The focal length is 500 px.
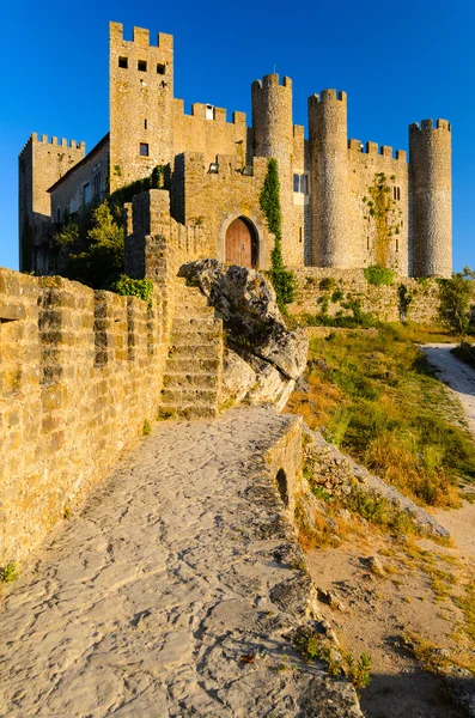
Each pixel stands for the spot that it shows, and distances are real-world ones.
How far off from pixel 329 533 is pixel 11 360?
248 inches

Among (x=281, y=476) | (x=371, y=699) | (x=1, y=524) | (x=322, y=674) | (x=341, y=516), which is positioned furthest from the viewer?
(x=341, y=516)

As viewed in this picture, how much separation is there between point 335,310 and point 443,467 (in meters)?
13.9

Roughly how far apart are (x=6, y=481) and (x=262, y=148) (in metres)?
27.8

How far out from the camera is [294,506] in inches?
324

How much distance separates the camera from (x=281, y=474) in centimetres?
759

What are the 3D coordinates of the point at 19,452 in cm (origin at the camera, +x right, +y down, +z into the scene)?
(-171, 74, 390)

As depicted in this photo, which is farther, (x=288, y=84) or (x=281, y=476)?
(x=288, y=84)

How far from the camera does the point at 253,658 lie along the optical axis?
280cm

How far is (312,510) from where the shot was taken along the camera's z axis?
8.60m

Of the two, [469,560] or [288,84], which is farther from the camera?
[288,84]

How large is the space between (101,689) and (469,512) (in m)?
9.70

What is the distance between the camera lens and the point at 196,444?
724cm

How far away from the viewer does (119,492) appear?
215 inches

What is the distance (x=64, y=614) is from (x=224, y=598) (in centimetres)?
106

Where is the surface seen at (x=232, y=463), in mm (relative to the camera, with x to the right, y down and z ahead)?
(-61, 1334, 6328)

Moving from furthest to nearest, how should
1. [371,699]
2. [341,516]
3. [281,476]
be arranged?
[341,516]
[281,476]
[371,699]

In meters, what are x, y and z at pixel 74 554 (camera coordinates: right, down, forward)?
(-1.33, 1.60, 4.05)

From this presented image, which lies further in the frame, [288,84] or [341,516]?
[288,84]

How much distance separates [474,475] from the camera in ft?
40.0

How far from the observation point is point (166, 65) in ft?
93.9

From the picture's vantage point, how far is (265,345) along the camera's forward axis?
11.0 meters

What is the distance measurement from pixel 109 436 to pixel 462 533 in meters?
7.11
